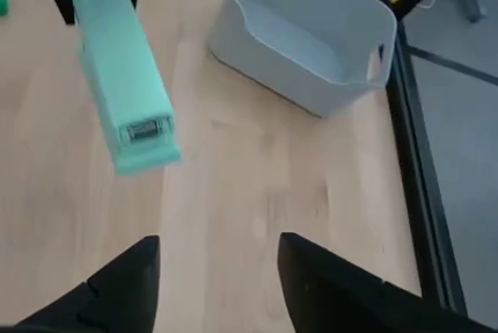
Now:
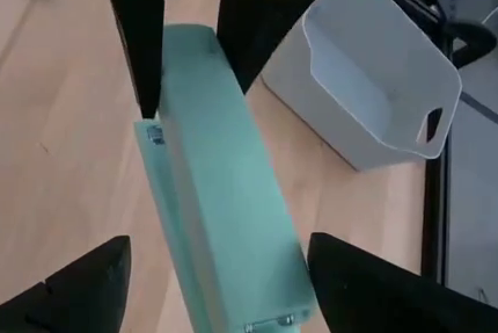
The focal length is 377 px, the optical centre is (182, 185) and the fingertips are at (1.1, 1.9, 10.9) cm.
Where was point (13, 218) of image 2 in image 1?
[0, 211]
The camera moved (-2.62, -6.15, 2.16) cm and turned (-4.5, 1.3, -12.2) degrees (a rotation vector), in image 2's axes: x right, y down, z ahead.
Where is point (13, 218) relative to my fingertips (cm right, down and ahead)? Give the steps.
In image 1: (0, 211)
Lens distortion: small
With the camera's turn undone = (0, 211) rotated by (4.5, -1.3, 12.2) degrees = (-9, 141)
Parallax in y = 141 − 218 = -77 px
Pixels from centre = 141 − 185 = -44 px
Depth = (focal length × move down − pixels from centre × move ahead) / parallax = (377 × (-6.15) − (-44) × 2.16) / (-77) = (-2318.55 − (-95.04)) / (-77) = -2223.51 / (-77) = 28.9 cm
Right of the camera = (x − centre x) × depth / focal length = (13 − 182) × 28.9 / 377 = -13.0 cm
Down from the camera = (y − centre y) × depth / focal length = (218 − 185) × 28.9 / 377 = 2.5 cm
Offset = (right, down, depth) − fingertips = (-13.0, 2.5, 28.9) − (1.1, 1.9, 10.9) = (-14.1, 0.6, 18.0) cm
If I closed now, would that point be between the fingertips? no
